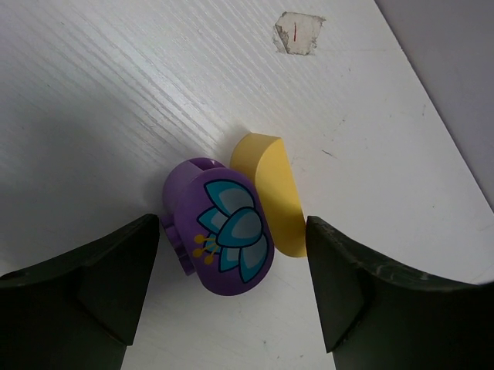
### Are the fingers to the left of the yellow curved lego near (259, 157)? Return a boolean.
true

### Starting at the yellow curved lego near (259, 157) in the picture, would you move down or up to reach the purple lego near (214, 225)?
down

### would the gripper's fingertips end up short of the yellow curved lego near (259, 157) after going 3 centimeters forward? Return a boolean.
false

